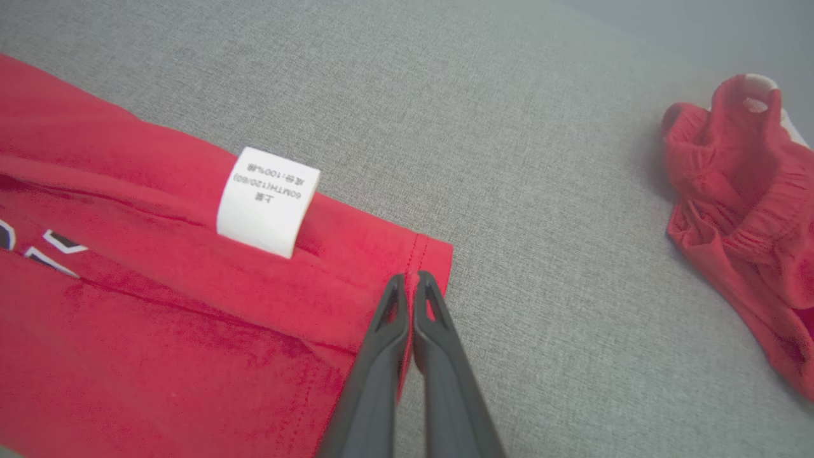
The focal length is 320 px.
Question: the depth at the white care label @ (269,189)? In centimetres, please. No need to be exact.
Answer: Somewhere near 10 centimetres.

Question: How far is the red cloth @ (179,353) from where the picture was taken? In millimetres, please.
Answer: Looks like 115 millimetres.

